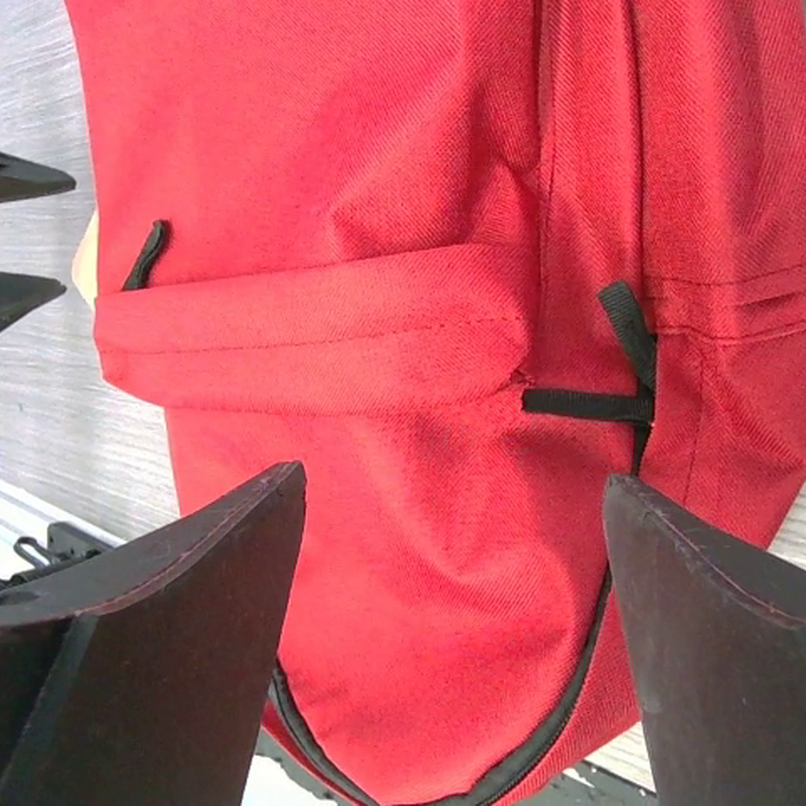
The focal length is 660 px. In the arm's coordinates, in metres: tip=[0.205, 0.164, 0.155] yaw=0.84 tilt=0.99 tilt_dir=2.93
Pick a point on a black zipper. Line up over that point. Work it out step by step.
Black zipper: at (512, 771)
Spot straight below the gripper: (612, 446)
Error right in the image ≈ -0.011 m
Error up in the image ≈ -0.096 m
Image right, in the arm's axes = (cos(yaw), sin(yaw)) = (cos(0.84), sin(0.84)) = (0.667, 0.745)
Image up, in the arm's axes = (-sin(yaw), cos(yaw)) = (-0.745, 0.667)
Move = error right × image right + error up × image up = -0.011 × (0.667, 0.745) + (-0.096) × (-0.745, 0.667) = (0.064, -0.072) m
Target = tip + move = (0.205, 0.164) + (0.064, -0.072) = (0.269, 0.092) m
Length of the move = √(0.064² + (-0.072)²) = 0.096 m
Lined up before moving (within 0.02 m)? 0.096 ≥ 0.02, so no
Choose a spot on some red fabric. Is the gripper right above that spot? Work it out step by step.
Red fabric: at (403, 188)
Spot straight below the gripper: (612, 446)
Error right in the image ≈ -0.049 m
Error up in the image ≈ 0.081 m
Image right, in the arm's axes = (cos(yaw), sin(yaw)) = (cos(0.84), sin(0.84)) = (0.667, 0.745)
Image up, in the arm's axes = (-sin(yaw), cos(yaw)) = (-0.745, 0.667)
Move = error right × image right + error up × image up = -0.049 × (0.667, 0.745) + 0.081 × (-0.745, 0.667) = (-0.093, 0.018) m
Target = tip + move = (0.205, 0.164) + (-0.093, 0.018) = (0.112, 0.182) m
Length of the move = √((-0.093)² + 0.018²) = 0.095 m
Lined up (within 0.02 m)? 0.095 ≥ 0.02, so no
